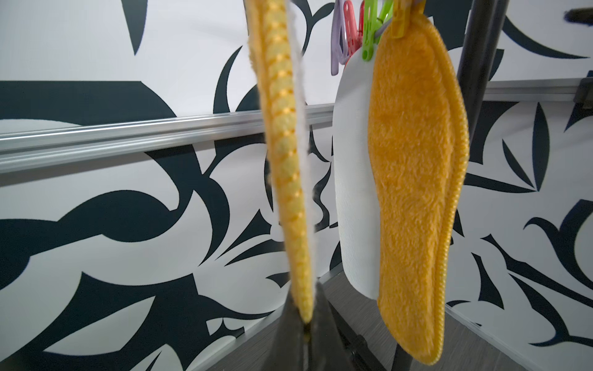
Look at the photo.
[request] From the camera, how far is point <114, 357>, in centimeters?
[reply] 31.1
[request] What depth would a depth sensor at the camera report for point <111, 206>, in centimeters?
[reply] 26.7
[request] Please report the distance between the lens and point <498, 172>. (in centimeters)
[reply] 39.5
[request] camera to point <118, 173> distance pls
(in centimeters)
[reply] 26.3
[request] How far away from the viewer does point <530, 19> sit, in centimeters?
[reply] 32.2
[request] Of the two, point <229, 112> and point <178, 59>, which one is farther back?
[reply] point <229, 112>
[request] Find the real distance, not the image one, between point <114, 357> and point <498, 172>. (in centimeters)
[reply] 71.3
